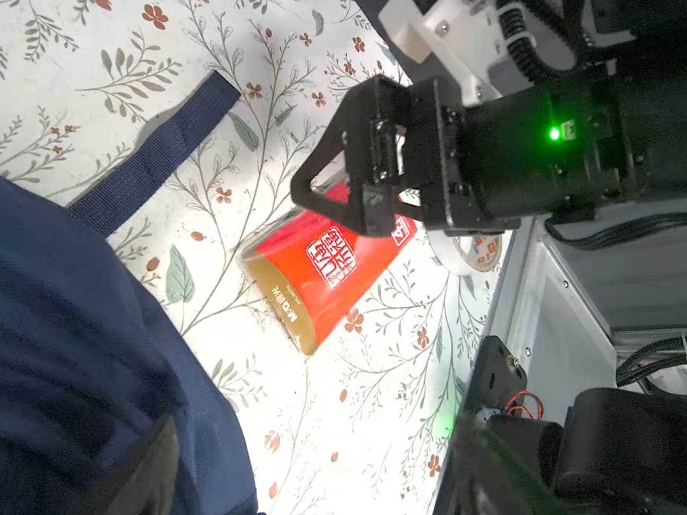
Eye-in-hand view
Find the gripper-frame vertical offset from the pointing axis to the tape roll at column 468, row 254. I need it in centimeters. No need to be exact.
You'd move 9 cm down.
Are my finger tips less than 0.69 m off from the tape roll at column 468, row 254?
Yes.
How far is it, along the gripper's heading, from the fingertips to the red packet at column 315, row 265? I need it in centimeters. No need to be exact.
The red packet at column 315, row 265: 16 cm.
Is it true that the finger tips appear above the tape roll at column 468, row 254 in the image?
No.
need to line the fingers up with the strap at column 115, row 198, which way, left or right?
Hmm, left.
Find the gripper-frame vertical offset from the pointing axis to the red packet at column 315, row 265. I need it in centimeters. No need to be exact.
It's 5 cm down.
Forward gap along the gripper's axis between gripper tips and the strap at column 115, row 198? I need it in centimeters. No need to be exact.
The strap at column 115, row 198: 13 cm.
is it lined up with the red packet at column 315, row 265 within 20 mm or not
No.
